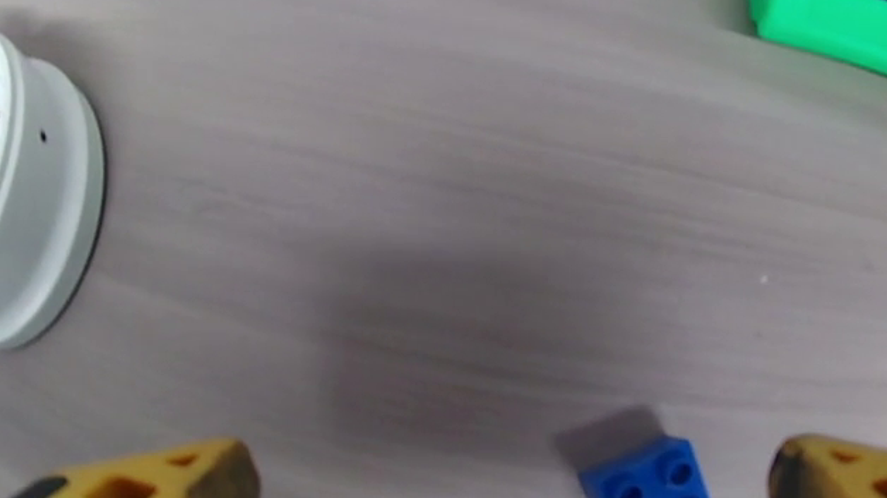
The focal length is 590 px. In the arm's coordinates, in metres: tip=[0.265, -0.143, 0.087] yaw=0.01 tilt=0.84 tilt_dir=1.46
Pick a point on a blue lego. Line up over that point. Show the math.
Blue lego: pixel (649, 497)
Where the gripper would land: (473, 450)
Gap right in the picture ≈ 0.049 m
Gap up in the picture ≈ -0.014 m
Picture right, in the arm's axes = (cos(yaw), sin(yaw)) = (cos(0.01), sin(0.01)) = (1.000, 0.010)
Picture up, in the arm's axes = (-sin(yaw), cos(yaw)) = (-0.010, 1.000)
Move = gap right · picture right + gap up · picture up = 0.049 · (1.000, 0.010) + (-0.014) · (-0.010, 1.000) = (0.049, -0.014) m
Target = tip + move = (0.265, -0.143) + (0.049, -0.014) = (0.314, -0.157) m
Length of the move = √(0.049² + (-0.014)²) = 0.051 m
Already lined up (within 0.02 m)? 0.051 ≥ 0.02, so no
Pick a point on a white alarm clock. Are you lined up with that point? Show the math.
White alarm clock: pixel (6, 157)
Where the gripper would land: (473, 450)
Gap right in the picture ≈ -0.147 m
Gap up in the picture ≈ 0.069 m
Picture right, in the arm's axes = (cos(yaw), sin(yaw)) = (cos(0.01), sin(0.01)) = (1.000, 0.010)
Picture up, in the arm's axes = (-sin(yaw), cos(yaw)) = (-0.010, 1.000)
Move = gap right · picture right + gap up · picture up = -0.147 · (1.000, 0.010) + 0.069 · (-0.010, 1.000) = (-0.148, 0.068) m
Target = tip + move = (0.265, -0.143) + (-0.148, 0.068) = (0.117, -0.075) m
Length of the move = √((-0.148)² + 0.068²) = 0.163 m
Lined up (within 0.02 m)? 0.163 ≥ 0.02, so no
